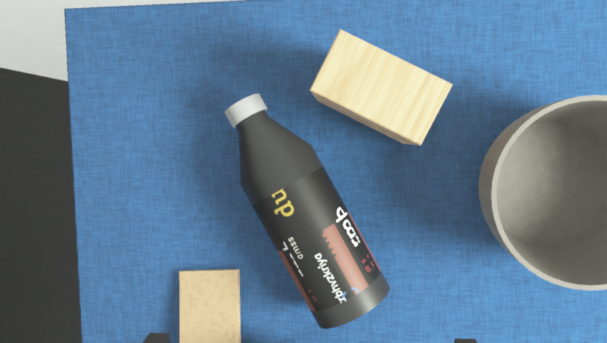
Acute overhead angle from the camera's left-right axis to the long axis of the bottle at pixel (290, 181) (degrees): 61 degrees
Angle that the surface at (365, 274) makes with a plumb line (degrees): 46 degrees
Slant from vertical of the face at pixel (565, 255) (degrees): 16 degrees
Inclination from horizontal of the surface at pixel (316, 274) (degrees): 15 degrees
